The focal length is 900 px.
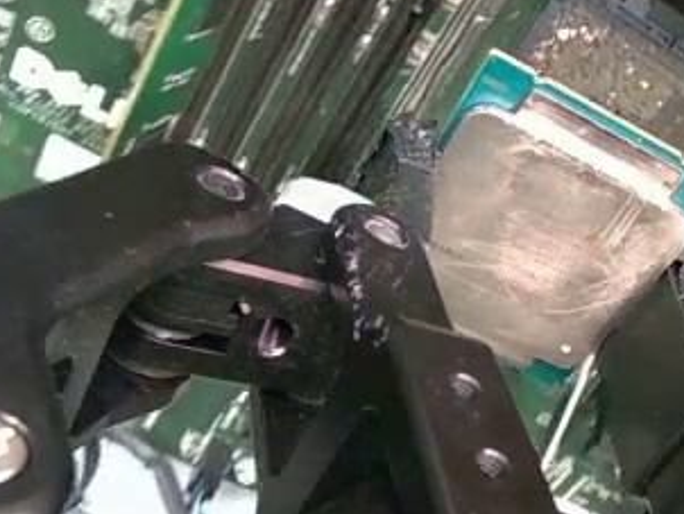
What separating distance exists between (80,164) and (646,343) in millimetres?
136

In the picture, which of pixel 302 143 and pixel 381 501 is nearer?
pixel 381 501

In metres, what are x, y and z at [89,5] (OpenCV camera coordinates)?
(-0.050, -0.051, 0.194)

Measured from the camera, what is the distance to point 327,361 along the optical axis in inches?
4.31

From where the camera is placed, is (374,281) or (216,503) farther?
(216,503)

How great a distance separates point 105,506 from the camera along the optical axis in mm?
297

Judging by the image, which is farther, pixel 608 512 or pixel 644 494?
pixel 608 512

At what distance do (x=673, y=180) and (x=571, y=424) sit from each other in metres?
0.117

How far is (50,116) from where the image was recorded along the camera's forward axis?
0.687 ft

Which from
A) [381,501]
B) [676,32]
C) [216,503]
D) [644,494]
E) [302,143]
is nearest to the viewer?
[381,501]

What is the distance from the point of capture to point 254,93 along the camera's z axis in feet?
0.643

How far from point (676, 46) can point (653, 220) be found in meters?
0.056

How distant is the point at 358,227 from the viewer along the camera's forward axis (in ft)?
0.371

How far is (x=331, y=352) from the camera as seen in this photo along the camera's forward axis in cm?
10.8

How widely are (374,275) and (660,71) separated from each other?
0.343 feet

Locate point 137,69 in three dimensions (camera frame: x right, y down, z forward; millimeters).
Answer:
(-42, -40, 200)

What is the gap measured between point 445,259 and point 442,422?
0.069 metres

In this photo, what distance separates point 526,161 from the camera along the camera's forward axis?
13.4 centimetres

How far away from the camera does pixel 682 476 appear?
0.375 feet

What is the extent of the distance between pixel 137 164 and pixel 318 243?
0.024m

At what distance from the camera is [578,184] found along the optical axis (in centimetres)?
13.5

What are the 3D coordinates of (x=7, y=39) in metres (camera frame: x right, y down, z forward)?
(-0.069, -0.045, 0.201)

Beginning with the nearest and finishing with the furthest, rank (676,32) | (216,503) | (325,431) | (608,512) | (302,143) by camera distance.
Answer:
(325,431)
(676,32)
(302,143)
(608,512)
(216,503)
